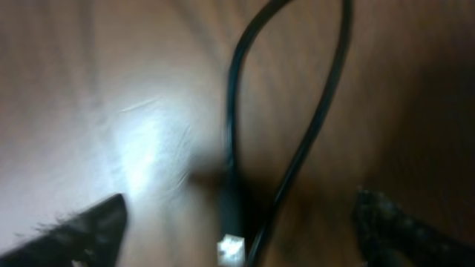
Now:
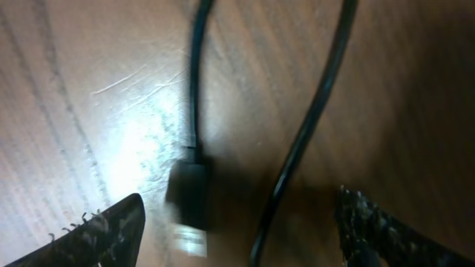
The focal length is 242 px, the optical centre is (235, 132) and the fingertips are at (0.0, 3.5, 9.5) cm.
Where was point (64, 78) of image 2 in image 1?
[100, 97]
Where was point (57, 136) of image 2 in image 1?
[88, 144]
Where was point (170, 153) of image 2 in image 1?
[185, 166]
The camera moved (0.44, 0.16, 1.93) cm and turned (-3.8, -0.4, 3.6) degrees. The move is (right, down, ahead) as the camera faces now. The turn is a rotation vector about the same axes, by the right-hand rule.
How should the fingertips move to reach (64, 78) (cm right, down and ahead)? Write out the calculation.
In image 1: (100, 97)
Lens distortion: small
Without the rotation = (100, 97) rotated by (3.8, 0.4, -3.6) degrees = (98, 89)
Disparity in x = 98 - 64 = 34 px
Pixels from centre = 98 - 235 = -137 px
Depth = (focal length * move right - pixels from centre * move ahead) / disparity = (242 * 0.44 - (-137) * 1.93) / 34 = (106.48 - (-264.41)) / 34 = 370.89 / 34 = 10.9 cm
Right of the camera = (x - centre x) * depth / focal length = (64 - 235) * 10.9 / 242 = -7.7 cm
Down from the camera = (y - centre y) * depth / focal length = (78 - 132) * 10.9 / 242 = -2.4 cm
Offset = (right, down, depth) - fingertips = (-7.7, -2.4, 10.9) - (0.0, 3.5, 9.5) = (-7.7, -5.9, 1.4) cm
Is that point where the fingertips would close? no
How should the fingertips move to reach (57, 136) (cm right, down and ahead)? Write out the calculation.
In image 1: (88, 144)
Lens distortion: small
Without the rotation = (88, 144) rotated by (3.8, 0.4, -3.6) degrees = (91, 137)
Disparity in x = 91 - 57 = 34 px
Pixels from centre = 91 - 235 = -144 px
Depth = (focal length * move right - pixels from centre * move ahead) / disparity = (242 * 0.44 - (-144) * 1.93) / 34 = (106.48 - (-277.92)) / 34 = 384.4 / 34 = 11.3 cm
Right of the camera = (x - centre x) * depth / focal length = (57 - 235) * 11.3 / 242 = -8.3 cm
Down from the camera = (y - centre y) * depth / focal length = (136 - 132) * 11.3 / 242 = 0.2 cm
Offset = (right, down, depth) - fingertips = (-8.3, 0.2, 11.3) - (0.0, 3.5, 9.5) = (-8.3, -3.3, 1.8) cm
Is that point where the fingertips would close? no
